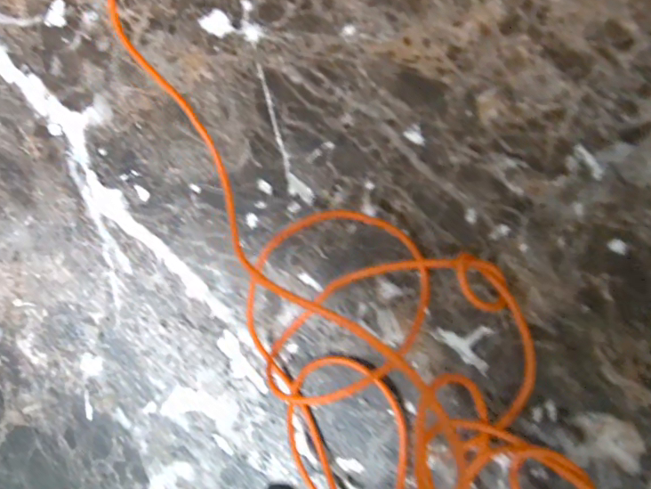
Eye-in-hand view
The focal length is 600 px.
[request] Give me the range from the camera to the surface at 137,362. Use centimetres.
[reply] I'd estimate 19.7 cm.
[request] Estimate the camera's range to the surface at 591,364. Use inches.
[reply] The camera is 7.0 in from the surface at 591,364.
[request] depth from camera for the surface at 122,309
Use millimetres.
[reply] Roughly 197 mm from the viewpoint.
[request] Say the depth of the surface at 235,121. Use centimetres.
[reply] Maybe 18.7 cm.
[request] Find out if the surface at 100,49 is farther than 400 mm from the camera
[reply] no
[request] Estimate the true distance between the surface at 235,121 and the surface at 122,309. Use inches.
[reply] It comes to 2.8 in.
